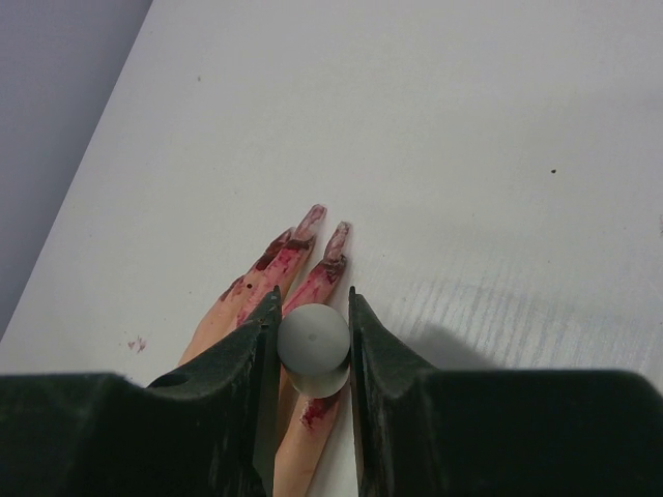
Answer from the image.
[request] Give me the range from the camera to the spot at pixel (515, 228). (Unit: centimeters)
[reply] 15.5
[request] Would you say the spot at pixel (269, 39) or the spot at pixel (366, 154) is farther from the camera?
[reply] spot at pixel (269, 39)
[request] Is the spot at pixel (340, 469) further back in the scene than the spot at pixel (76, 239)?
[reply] nope
